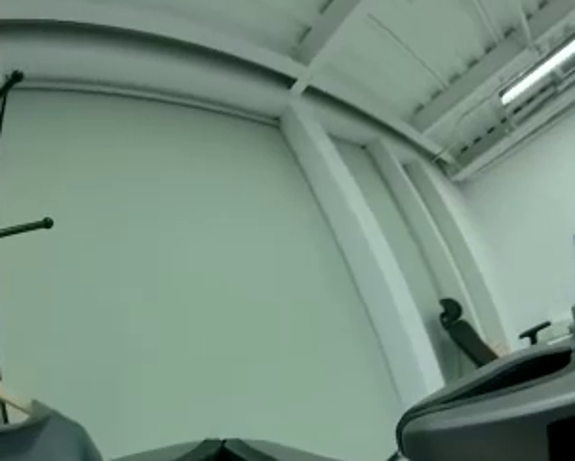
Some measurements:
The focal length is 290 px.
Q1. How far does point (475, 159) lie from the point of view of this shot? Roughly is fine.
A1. Roughly 392 centimeters.

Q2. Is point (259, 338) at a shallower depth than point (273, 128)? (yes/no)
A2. Yes.

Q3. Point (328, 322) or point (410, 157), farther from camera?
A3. Point (410, 157) is farther.

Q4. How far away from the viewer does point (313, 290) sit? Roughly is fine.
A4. Its depth is about 132 centimeters.

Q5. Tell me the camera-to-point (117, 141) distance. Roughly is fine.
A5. 110 centimeters.

